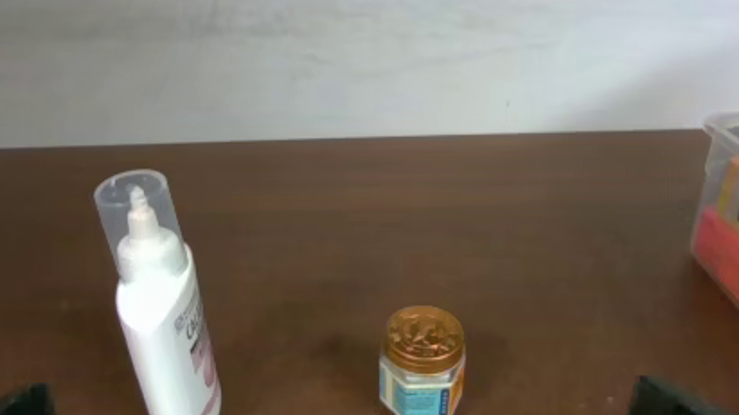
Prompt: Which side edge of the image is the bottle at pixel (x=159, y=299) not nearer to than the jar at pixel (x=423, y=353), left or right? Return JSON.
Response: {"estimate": "right"}

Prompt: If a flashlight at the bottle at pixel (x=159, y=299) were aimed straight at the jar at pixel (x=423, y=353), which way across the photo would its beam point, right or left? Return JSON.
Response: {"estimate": "right"}

